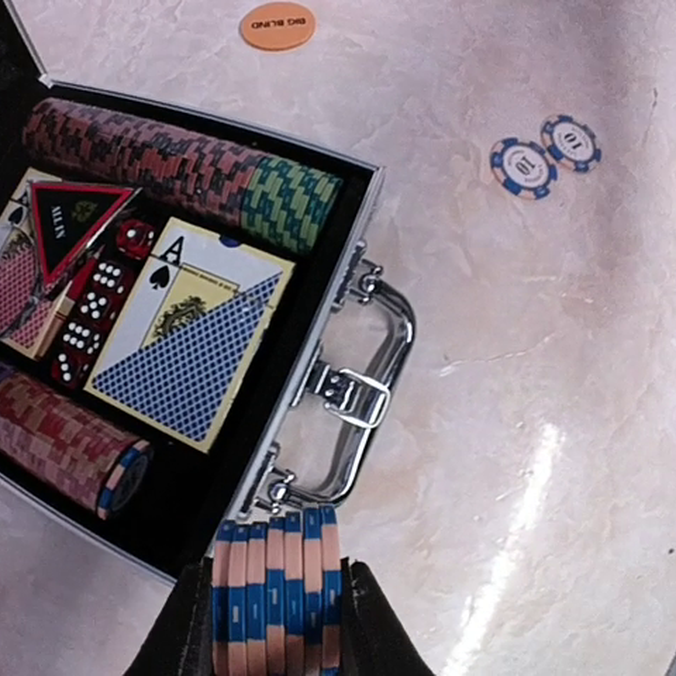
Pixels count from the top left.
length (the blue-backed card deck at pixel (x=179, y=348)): 8.9 centimeters
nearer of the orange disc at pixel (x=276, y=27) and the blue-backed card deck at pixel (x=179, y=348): the blue-backed card deck
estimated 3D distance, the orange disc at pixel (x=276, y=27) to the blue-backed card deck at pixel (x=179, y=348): 22.3 centimeters
